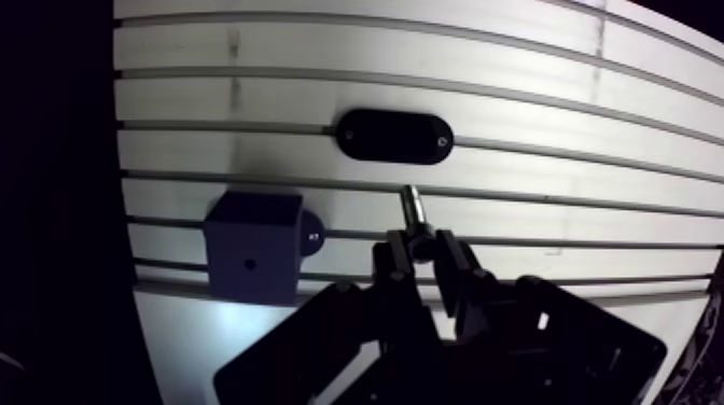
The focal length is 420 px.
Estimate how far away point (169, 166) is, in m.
0.370
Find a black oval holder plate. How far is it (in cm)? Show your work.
Pixel: (380, 135)
Edge pixels: (335, 132), (452, 141)
Size in pixels = √((452 - 335)² + (141 - 132)²) = 117 px
Actual size ≈ 10.4 cm
Distance = focal length · actual size / size in pixels = 420 · 10.4 / 117 = 37.3 cm
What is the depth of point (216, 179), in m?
0.385
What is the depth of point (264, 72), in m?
0.348
